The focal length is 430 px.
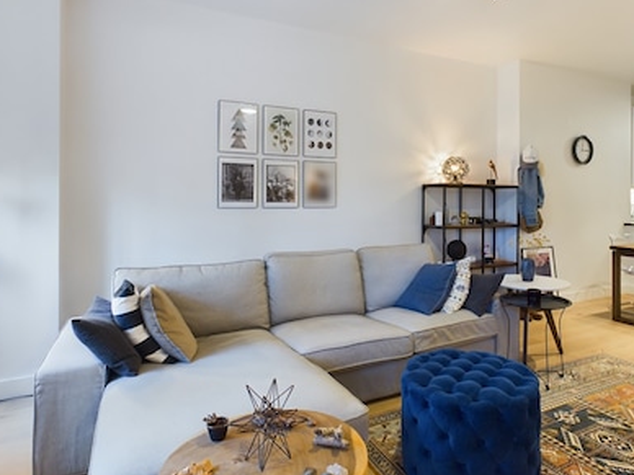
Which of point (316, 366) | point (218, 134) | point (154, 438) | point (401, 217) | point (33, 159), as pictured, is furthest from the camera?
point (401, 217)

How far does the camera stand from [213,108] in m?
3.57

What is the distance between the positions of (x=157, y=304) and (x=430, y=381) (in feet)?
4.97

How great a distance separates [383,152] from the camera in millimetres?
4197

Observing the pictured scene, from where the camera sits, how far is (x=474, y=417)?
176 cm

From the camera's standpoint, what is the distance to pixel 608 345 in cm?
366

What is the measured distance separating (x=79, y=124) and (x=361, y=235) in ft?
8.06

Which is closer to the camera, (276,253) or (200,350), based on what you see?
(200,350)

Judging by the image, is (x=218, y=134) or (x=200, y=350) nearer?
(x=200, y=350)

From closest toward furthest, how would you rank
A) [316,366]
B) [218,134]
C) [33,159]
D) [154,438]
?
[154,438]
[316,366]
[33,159]
[218,134]

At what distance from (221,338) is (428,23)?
305 centimetres

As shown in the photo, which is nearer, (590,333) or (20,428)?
(20,428)

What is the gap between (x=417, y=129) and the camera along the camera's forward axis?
4355mm

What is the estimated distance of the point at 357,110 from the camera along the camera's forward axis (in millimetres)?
4050

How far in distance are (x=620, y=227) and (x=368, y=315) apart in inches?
170

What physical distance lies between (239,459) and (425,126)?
3.77 m

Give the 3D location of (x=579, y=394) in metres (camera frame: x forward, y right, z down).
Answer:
(2.79, 1.78, 1.05)

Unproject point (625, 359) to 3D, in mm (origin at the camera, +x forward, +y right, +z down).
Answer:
(3318, 2532, 999)

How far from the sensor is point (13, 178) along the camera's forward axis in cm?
301

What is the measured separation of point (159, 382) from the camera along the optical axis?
218cm

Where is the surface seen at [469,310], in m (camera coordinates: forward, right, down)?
(3.13, 1.15, 0.54)

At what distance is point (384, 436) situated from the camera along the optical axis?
97.3 inches

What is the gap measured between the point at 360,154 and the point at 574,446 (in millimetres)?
2840
